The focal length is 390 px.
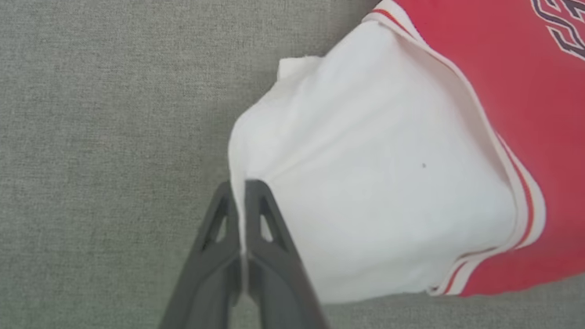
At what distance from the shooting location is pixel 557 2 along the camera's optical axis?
0.743 ft

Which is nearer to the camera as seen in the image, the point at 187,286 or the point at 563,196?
the point at 187,286

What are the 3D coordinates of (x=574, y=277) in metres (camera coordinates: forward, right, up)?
(0.202, 0.136, -0.054)

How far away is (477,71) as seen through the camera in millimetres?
186

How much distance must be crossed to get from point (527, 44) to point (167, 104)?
0.189 meters

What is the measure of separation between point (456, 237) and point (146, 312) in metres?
0.136

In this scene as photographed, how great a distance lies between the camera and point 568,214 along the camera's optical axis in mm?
176

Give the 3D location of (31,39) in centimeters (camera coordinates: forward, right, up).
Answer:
(18.8, -14.2, 6.8)

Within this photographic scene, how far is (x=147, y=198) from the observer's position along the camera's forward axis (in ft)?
0.592

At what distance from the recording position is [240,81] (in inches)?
7.76

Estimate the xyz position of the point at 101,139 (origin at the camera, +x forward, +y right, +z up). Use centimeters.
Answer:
(18.1, -9.5, 1.2)

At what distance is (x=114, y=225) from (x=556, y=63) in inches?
9.25

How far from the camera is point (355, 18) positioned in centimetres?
21.5

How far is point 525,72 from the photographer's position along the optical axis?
0.196m

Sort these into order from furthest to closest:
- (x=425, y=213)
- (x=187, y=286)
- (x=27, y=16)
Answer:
(x=27, y=16) → (x=425, y=213) → (x=187, y=286)

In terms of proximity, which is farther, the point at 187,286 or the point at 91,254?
the point at 91,254

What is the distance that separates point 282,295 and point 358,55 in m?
0.119

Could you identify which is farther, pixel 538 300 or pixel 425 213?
pixel 538 300

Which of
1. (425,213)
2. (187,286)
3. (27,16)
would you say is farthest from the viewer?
(27,16)

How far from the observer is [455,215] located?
0.501ft

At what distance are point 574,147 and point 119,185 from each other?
21.3cm

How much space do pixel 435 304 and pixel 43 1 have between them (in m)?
0.260

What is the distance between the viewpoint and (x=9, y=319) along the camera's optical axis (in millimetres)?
167
